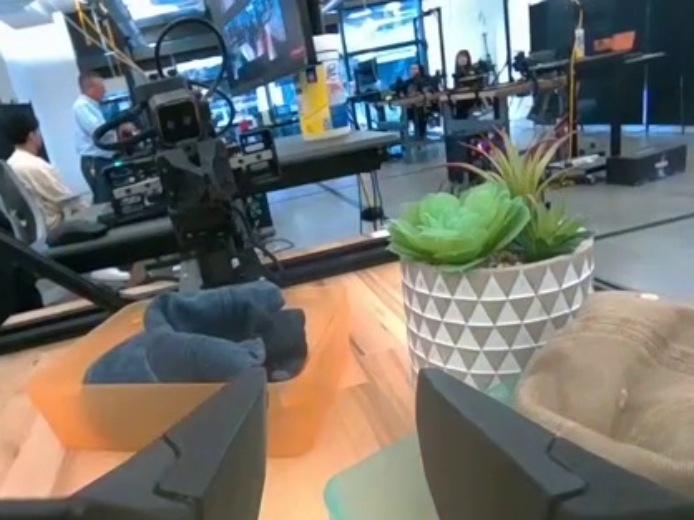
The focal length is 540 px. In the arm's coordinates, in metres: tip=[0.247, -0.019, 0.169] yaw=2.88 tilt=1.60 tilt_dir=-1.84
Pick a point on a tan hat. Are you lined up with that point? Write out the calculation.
Tan hat: at (674, 387)
Going straight down, the gripper lands: below the image
Offset right in the image ≈ 0.148 m
Offset up in the image ≈ 0.123 m
Image right, in the arm's axes = (cos(yaw), sin(yaw)) = (cos(2.88), sin(2.88)) = (-0.966, 0.259)
Image up, in the arm's axes = (-sin(yaw), cos(yaw)) = (-0.259, -0.966)
Move = offset right · image right + offset up · image up = 0.148 · (-0.966, 0.259) + 0.123 · (-0.259, -0.966) = (-0.175, -0.080) m
New position = tip + move = (0.247, -0.019) + (-0.175, -0.080) = (0.072, -0.099) m
Length of the move = √((-0.175)² + (-0.080)²) = 0.192 m
Lined up (within 0.02 m)? 0.192 ≥ 0.02, so no
